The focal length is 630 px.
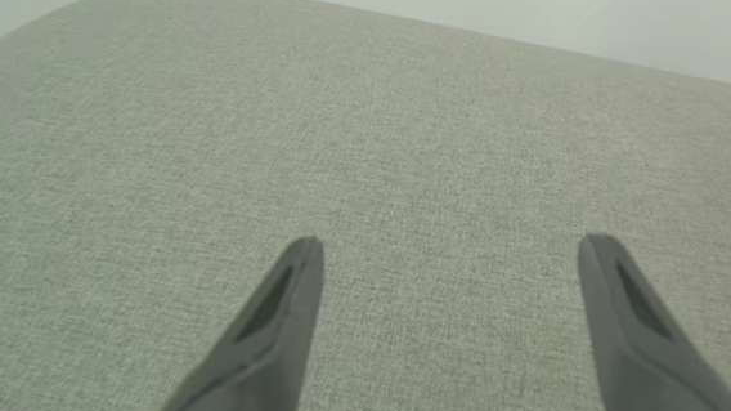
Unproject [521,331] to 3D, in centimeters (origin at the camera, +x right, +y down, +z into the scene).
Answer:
(5.4, 4.3, 20.9)

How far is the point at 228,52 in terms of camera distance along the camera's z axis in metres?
0.375

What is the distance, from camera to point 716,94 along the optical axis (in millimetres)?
395

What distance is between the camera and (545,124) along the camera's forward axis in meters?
0.321

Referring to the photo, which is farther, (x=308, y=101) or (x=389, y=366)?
(x=308, y=101)

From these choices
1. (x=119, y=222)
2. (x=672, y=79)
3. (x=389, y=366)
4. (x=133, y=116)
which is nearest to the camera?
(x=389, y=366)

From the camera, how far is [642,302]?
0.281 ft

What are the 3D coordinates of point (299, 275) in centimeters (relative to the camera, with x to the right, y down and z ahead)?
(-1.0, 1.1, 10.0)

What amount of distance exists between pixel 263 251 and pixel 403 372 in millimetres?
73

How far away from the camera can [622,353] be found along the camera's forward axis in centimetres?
7.8

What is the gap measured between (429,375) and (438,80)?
0.677 ft

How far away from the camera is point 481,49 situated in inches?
16.38

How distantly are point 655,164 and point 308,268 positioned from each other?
24.8 centimetres

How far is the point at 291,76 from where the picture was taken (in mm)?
347

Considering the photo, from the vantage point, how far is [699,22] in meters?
0.573

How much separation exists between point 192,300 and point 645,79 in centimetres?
33.2

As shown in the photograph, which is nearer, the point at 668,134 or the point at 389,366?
the point at 389,366

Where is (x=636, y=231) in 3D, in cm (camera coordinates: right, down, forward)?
(11.4, 1.0, 25.2)

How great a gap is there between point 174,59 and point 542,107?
0.205m

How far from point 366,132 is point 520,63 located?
0.147 m

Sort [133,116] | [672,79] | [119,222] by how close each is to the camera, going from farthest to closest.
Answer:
[672,79] > [133,116] > [119,222]

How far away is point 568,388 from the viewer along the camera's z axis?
0.634 ft

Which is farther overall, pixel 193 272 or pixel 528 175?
pixel 528 175
